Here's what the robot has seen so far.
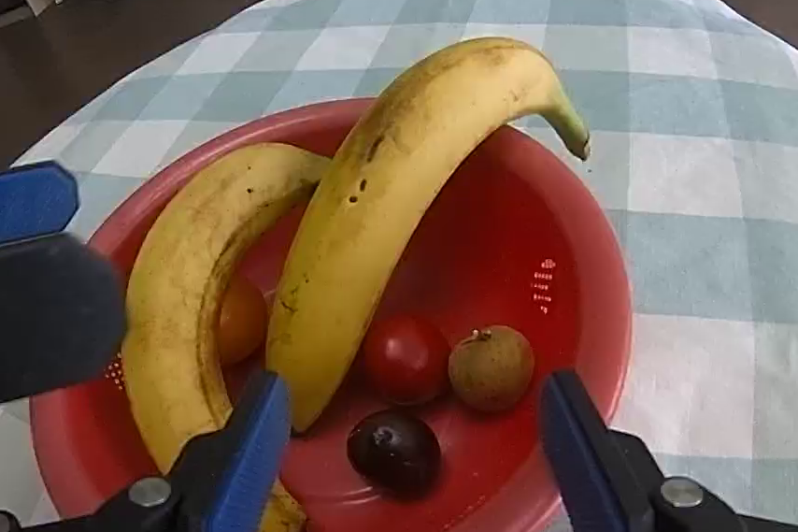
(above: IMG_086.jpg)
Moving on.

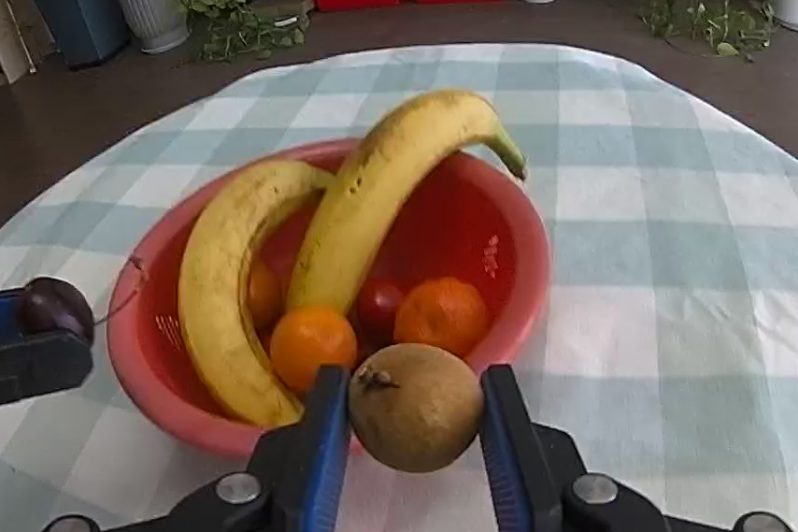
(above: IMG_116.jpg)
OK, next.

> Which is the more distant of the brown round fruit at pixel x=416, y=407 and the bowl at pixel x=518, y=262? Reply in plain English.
I think the bowl.
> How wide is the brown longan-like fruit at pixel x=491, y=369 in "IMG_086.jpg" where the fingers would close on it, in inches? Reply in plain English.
1.0 inches
